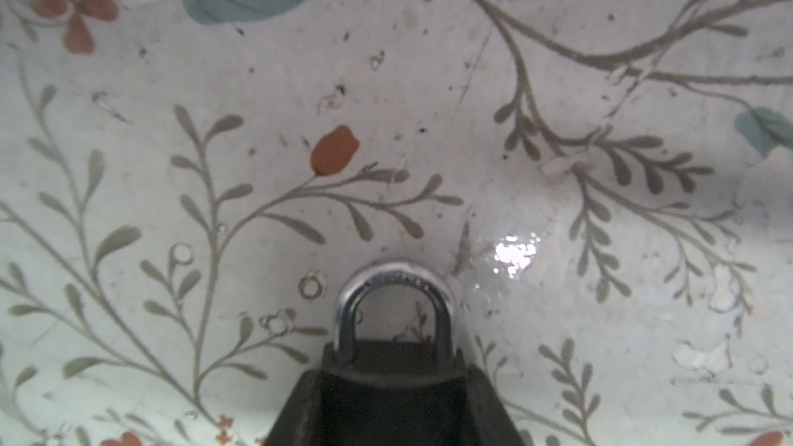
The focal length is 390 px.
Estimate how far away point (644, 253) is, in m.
0.09
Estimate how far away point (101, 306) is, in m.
0.09
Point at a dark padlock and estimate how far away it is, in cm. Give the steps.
Pixel: (395, 386)
Opposite edges: (323, 372), (466, 372)
Size in the image = 466 - 323 = 143 px
Real size: about 3.1 cm
Depth = focal length * real size / size in the image = 390 * 3.1 / 143 = 8.5 cm
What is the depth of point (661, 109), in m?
0.08
